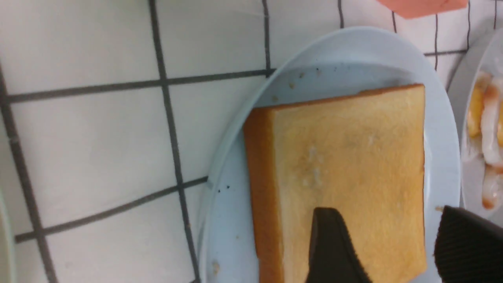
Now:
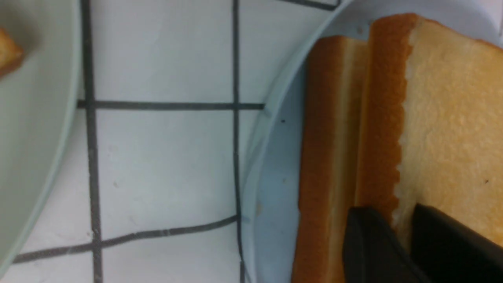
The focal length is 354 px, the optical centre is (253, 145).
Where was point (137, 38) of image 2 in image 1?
[74, 148]
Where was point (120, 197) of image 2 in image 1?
out of view
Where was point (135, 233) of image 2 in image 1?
out of view
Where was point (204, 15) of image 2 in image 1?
[135, 108]
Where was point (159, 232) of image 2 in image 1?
out of view
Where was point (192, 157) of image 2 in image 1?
[146, 235]
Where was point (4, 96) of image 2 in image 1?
out of view
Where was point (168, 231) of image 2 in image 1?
out of view
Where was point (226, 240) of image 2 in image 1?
out of view
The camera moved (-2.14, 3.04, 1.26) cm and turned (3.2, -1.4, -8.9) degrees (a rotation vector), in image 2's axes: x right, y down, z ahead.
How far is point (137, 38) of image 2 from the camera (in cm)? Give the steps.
Match in image 1: (74, 148)
Lens distortion: small
Corrected for the turn = (74, 148) rotated by (-3.2, 1.4, 8.9) degrees = (85, 141)
Shift in y = 141 - 38 = 103 px
Pixels from centre = 141 - 145 = -4 px
Depth = (focal length × move down - pixels from centre × move ahead) / shift = (354 × 3.04 - (-4) × 1.26) / 103 = (1076.16 - (-5.04)) / 103 = 1081.2 / 103 = 10.5 cm
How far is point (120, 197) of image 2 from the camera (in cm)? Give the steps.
Match in image 1: out of view, so can't triangulate
Depth by eye ≈ 10.7 cm
